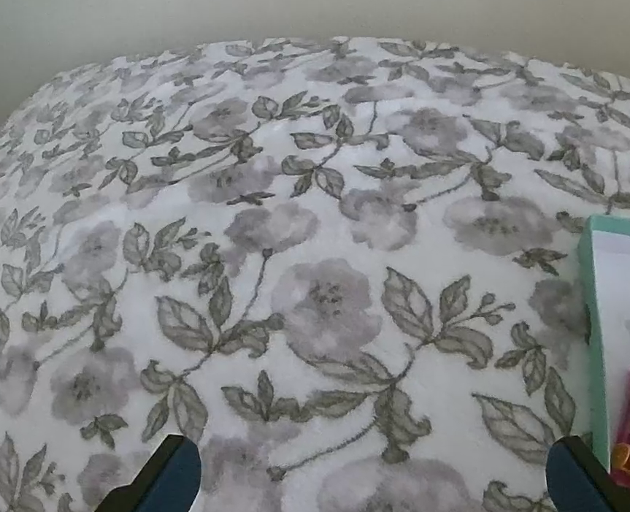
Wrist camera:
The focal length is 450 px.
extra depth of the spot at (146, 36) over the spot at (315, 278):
35.0 cm
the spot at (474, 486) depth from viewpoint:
18.8 cm
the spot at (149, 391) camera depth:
25.4 cm
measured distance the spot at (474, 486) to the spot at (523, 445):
3.4 cm
